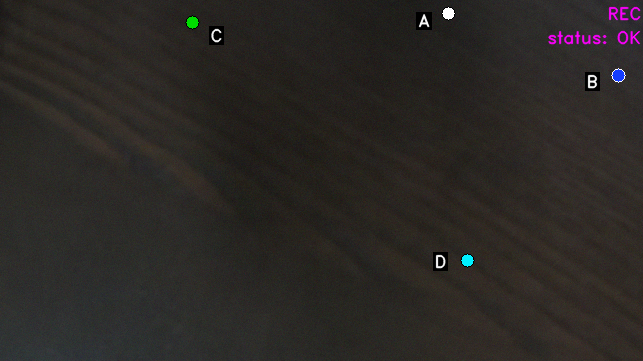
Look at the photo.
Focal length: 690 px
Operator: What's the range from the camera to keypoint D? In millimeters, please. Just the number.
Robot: 369
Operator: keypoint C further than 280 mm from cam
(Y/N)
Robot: Y
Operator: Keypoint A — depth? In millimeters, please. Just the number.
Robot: 399
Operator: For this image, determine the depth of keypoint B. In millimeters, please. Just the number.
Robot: 412
